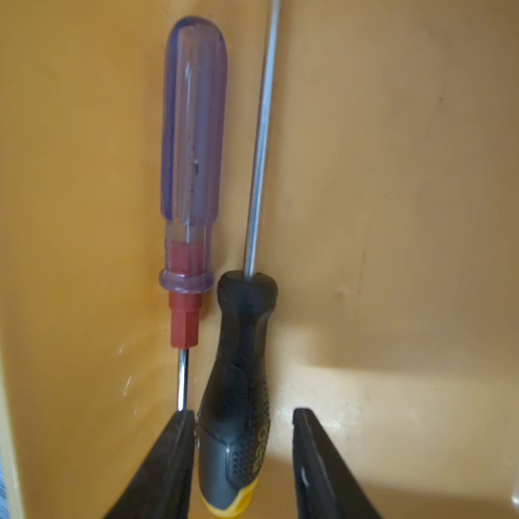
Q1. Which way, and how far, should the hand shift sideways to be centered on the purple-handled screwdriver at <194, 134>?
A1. Something like 1.6 centimetres left.

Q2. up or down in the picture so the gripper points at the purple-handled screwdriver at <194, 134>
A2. Up, as the camera sees it.

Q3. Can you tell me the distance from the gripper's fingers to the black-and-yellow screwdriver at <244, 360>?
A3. Around 1.9 centimetres to the black-and-yellow screwdriver at <244, 360>.

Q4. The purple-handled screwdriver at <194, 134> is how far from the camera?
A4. 9.3 centimetres.

